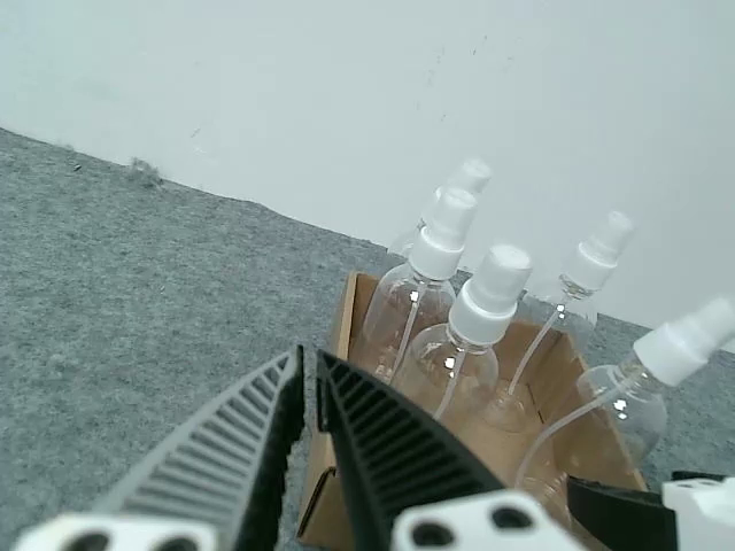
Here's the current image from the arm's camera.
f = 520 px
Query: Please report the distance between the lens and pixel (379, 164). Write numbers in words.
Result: Five hundred forty-seven millimetres
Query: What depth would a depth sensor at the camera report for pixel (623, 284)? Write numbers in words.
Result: Six hundred six millimetres
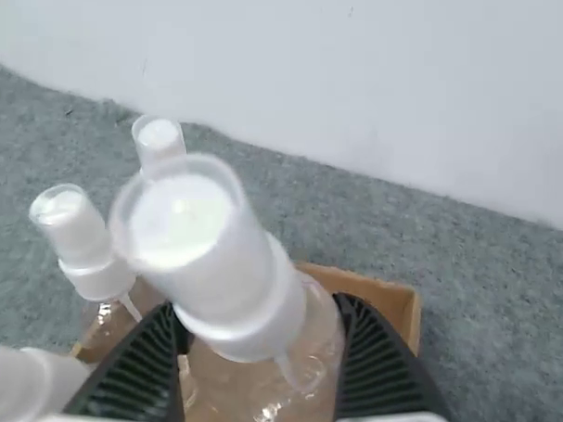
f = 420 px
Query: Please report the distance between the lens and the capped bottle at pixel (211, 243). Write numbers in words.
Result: Seventy-six millimetres
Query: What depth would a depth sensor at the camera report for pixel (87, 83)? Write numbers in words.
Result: Four hundred fifty millimetres
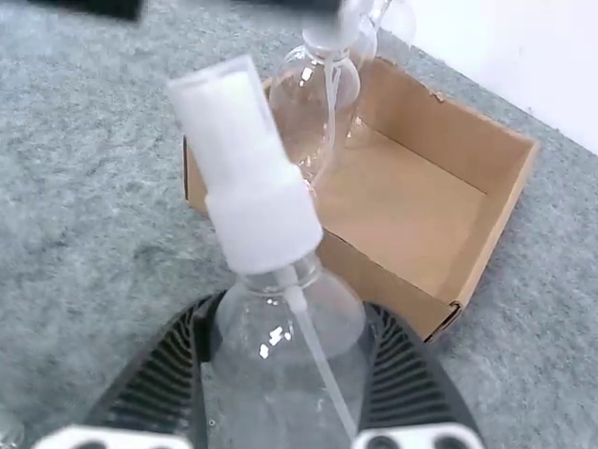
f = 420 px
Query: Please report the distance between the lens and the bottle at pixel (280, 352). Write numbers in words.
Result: One hundred seven millimetres
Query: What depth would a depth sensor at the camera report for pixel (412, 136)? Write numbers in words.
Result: Three hundred thirteen millimetres
